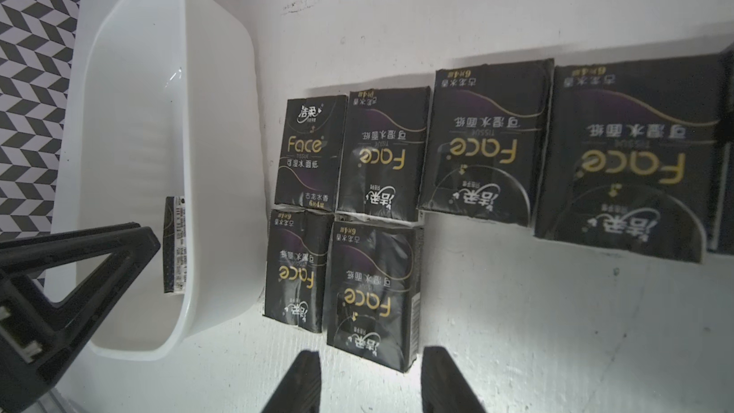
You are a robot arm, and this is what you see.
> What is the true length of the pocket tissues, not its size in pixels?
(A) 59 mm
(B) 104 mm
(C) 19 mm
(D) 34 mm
(A)
